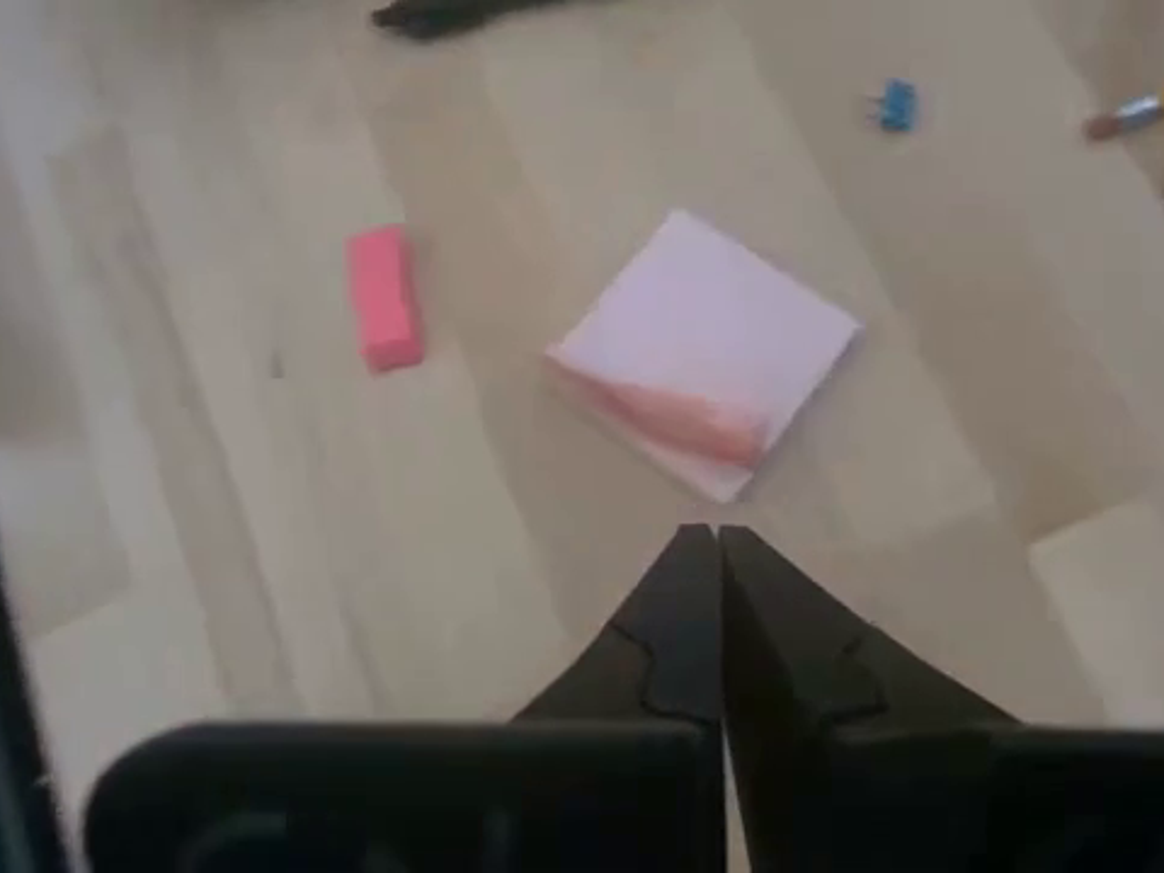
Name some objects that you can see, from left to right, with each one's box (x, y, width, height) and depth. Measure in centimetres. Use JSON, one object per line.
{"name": "pink eraser", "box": [347, 226, 77, 147], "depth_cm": 28.1}
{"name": "white sticky note pad", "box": [548, 211, 310, 291], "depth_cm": 26.0}
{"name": "small blue plastic object", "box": [878, 80, 39, 53], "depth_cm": 27.2}

